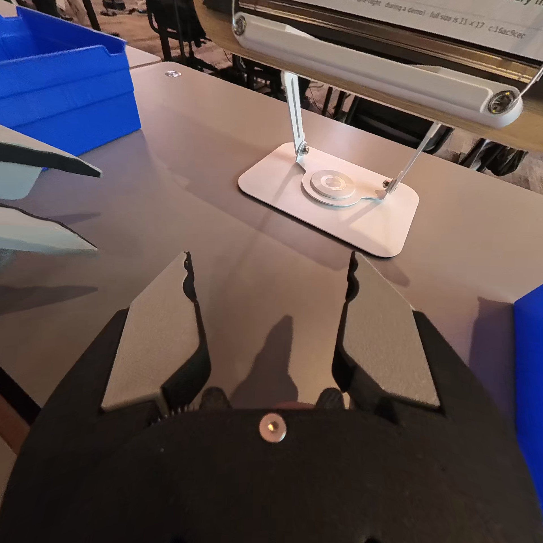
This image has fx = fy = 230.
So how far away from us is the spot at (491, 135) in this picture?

6.1 in

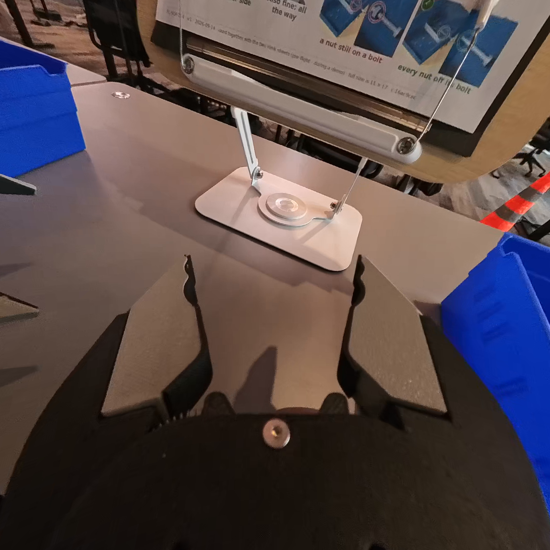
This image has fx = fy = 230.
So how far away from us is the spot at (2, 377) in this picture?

6.2 in

